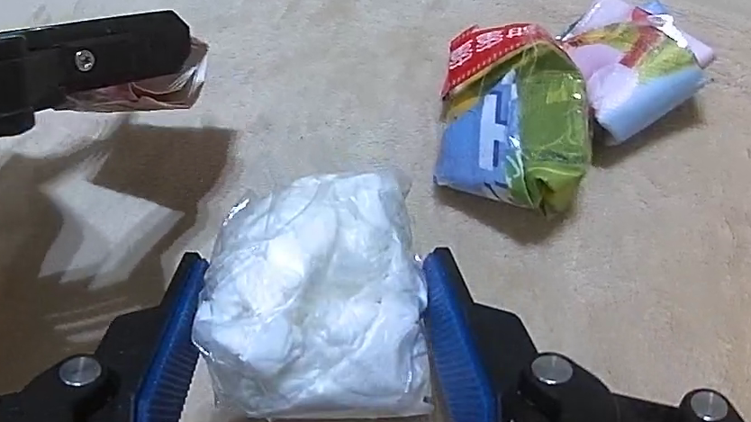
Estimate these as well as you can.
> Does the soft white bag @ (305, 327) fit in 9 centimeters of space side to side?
Yep.
